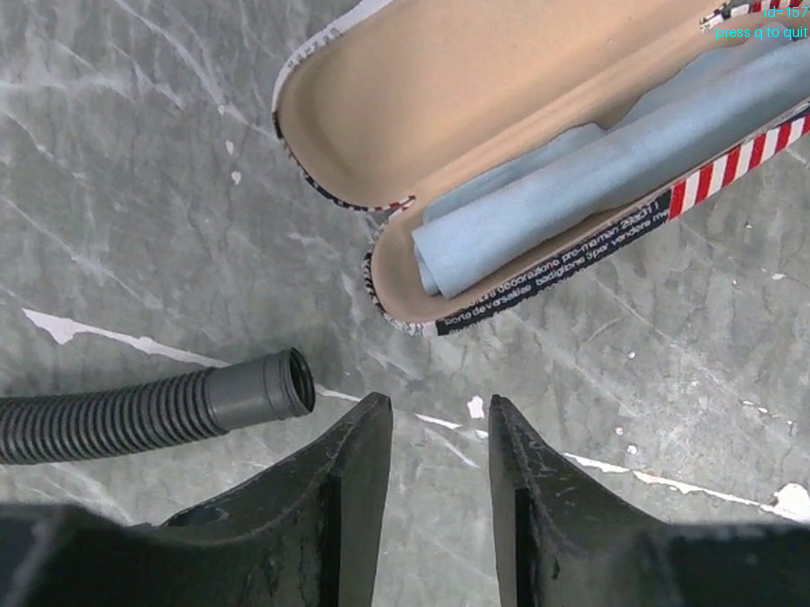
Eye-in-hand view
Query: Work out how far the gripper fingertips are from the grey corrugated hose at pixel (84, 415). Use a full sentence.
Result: The grey corrugated hose at pixel (84, 415) lies roughly 14 centimetres from the fingertips.
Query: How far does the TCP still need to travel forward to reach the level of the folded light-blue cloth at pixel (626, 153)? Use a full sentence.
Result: Along the gripper's pointing direction, the folded light-blue cloth at pixel (626, 153) lies ahead of the fingertips by 7 centimetres.
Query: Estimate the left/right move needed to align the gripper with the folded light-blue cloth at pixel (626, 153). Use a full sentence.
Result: Seen from the wrist camera, the folded light-blue cloth at pixel (626, 153) is offset from the fingertips by 5 centimetres right.
